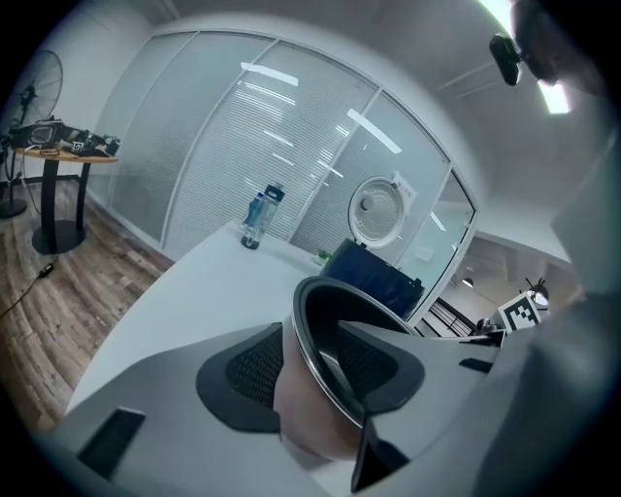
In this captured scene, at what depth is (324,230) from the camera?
1224mm

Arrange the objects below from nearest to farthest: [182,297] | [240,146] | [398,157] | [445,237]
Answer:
[182,297]
[240,146]
[398,157]
[445,237]

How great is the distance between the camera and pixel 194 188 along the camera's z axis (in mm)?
979

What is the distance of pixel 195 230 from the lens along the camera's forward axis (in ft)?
3.54

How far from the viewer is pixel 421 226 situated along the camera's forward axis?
130.5 cm

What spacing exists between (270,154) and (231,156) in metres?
0.31

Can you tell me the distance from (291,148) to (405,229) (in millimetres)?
1275

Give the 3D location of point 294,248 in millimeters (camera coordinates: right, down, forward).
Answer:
(-88, -8, 847)

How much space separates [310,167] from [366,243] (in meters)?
0.84

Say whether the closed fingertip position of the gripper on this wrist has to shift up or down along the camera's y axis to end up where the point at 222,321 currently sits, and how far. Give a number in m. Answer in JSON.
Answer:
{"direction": "down", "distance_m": 0.063}

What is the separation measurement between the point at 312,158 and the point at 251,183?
20.14 inches

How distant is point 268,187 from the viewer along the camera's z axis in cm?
47.1

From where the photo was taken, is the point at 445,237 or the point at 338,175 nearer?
the point at 338,175

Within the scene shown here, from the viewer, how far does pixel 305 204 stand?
3.727ft

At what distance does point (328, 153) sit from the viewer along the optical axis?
1.03 m

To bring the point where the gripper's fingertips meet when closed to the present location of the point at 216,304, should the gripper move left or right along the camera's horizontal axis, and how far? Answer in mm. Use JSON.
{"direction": "left", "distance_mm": 174}

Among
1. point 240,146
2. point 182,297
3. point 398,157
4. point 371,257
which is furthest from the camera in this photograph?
point 398,157

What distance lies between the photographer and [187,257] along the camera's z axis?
287mm

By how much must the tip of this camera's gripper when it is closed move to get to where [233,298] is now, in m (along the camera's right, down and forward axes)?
(-0.160, 0.043, 0.157)

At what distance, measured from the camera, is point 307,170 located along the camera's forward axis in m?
1.05

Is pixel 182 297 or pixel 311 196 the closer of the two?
pixel 182 297

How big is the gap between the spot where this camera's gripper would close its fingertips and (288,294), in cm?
29.5

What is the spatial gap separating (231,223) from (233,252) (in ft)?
1.01

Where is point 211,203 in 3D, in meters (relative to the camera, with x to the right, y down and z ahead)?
(-0.801, -0.384, 1.035)

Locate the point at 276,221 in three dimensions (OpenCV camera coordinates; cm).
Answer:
(-26.9, -22.9, 114.6)

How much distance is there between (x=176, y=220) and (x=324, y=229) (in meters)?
1.33

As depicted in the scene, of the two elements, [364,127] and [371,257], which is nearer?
[371,257]
